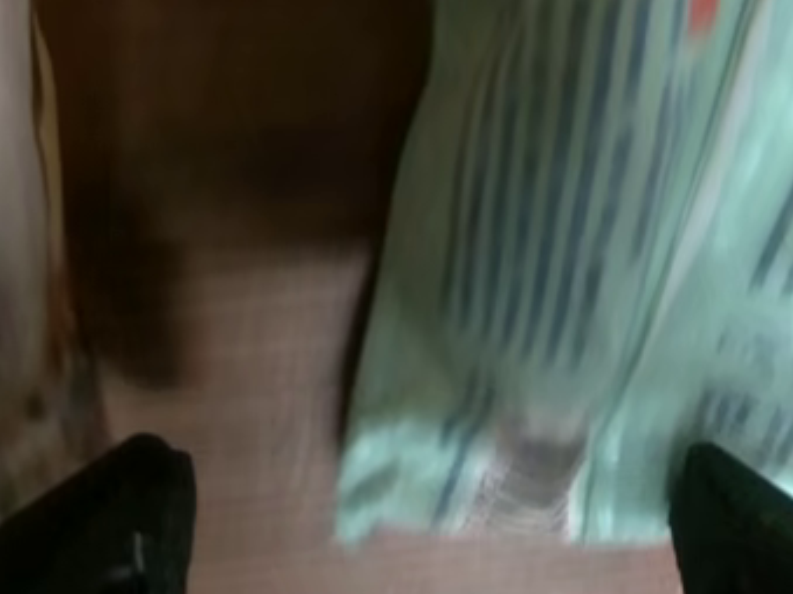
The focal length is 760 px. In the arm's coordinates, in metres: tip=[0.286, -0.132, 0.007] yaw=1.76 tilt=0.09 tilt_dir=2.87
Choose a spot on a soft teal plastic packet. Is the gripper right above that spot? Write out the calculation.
Soft teal plastic packet: at (787, 150)
Spot straight below the gripper: (415, 465)
Offset right in the image ≈ 0.034 m
Offset up in the image ≈ 0.046 m
Image right, in the arm's axes = (cos(yaw), sin(yaw)) = (cos(1.76), sin(1.76)) = (-0.188, 0.982)
Image up, in the arm's axes = (-sin(yaw), cos(yaw)) = (-0.982, -0.188)
Move = offset right × image right + offset up × image up = 0.034 × (-0.188, 0.982) + 0.046 × (-0.982, -0.188) = (-0.052, 0.025) m
Goal = tip + move = (0.286, -0.132) + (-0.052, 0.025) = (0.234, -0.107) m
Length of the move = √((-0.052)² + 0.025²) = 0.058 m
Lined up (within 0.02 m)? 0.058 ≥ 0.02, so no
